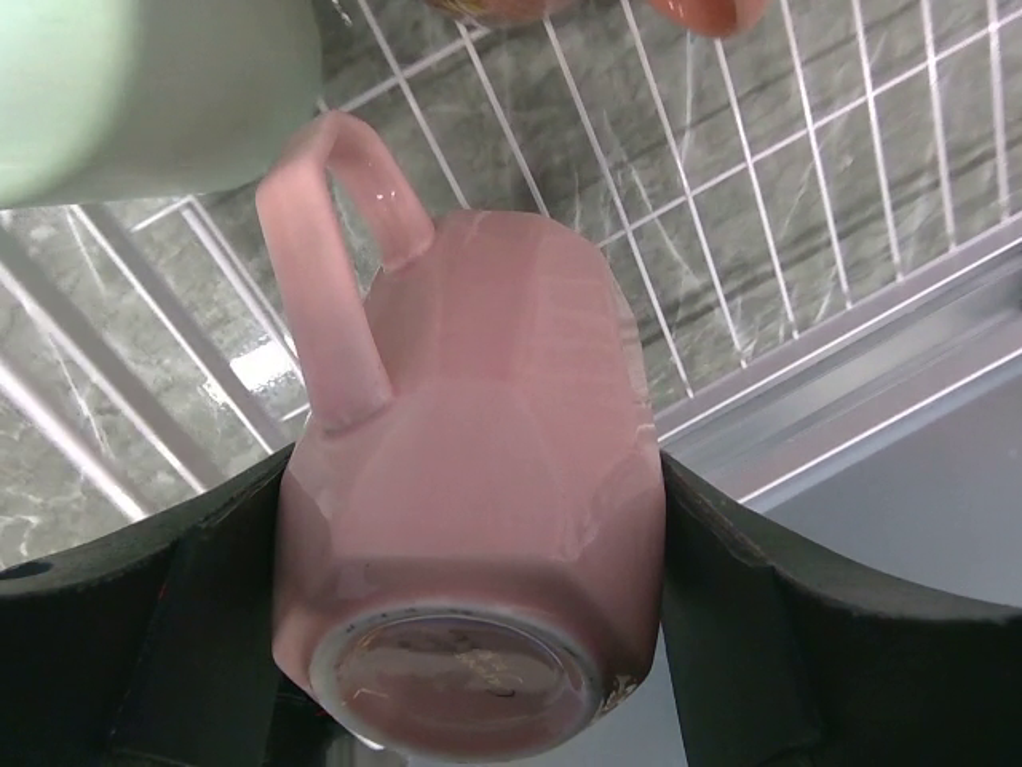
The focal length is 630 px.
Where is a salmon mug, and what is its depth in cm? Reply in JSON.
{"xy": [467, 582], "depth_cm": 8.6}
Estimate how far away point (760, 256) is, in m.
0.30
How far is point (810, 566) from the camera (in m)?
0.08
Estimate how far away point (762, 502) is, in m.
0.37
